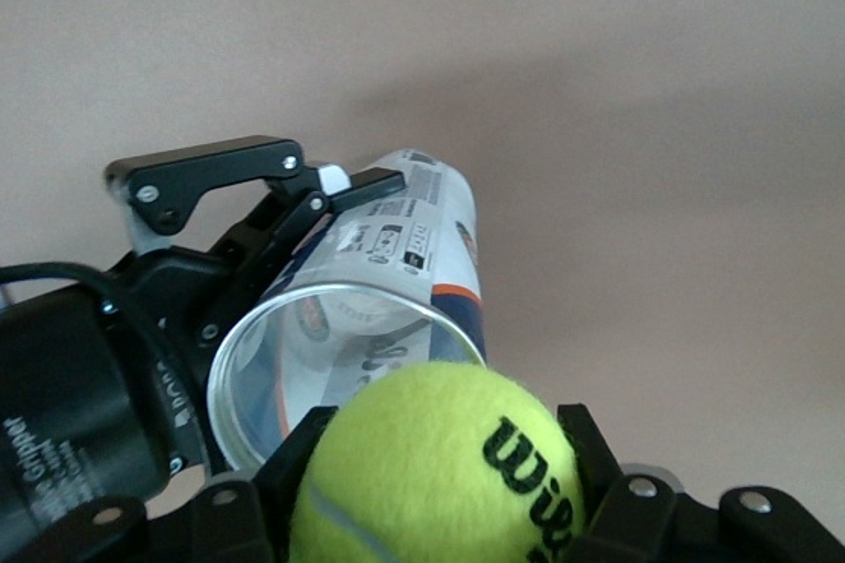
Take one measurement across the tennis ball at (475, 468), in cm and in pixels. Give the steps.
Physical span ≈ 5.3 cm
Edges: (307, 468), (575, 468)
Apparent span = 575 − 307 = 268 px
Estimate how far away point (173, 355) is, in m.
0.192
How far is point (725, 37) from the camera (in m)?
0.360
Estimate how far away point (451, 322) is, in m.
0.186
